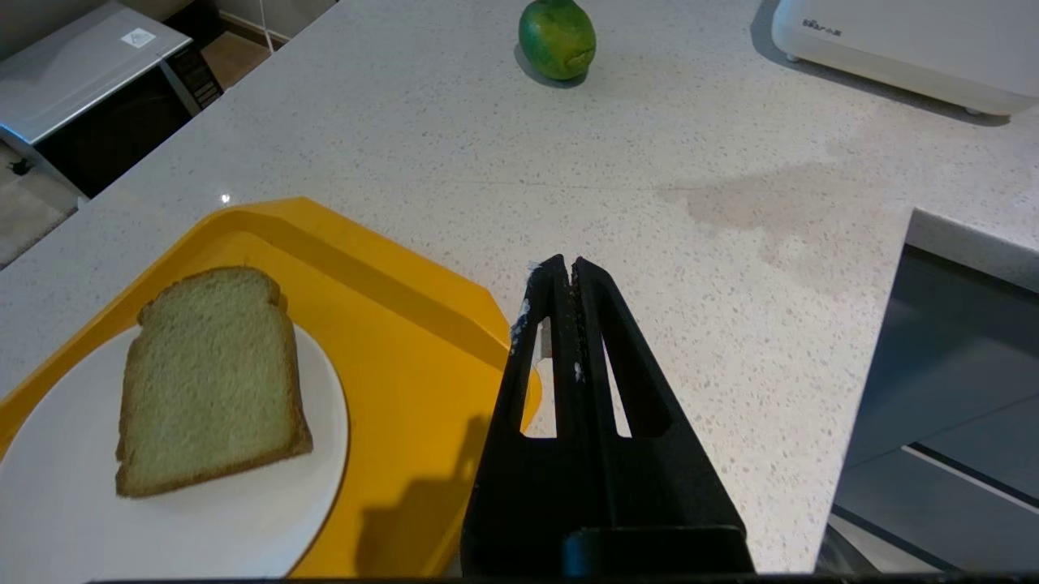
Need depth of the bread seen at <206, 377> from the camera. Roughly 12.9 inches.
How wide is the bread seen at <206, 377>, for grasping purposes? Roughly 4.3 inches.
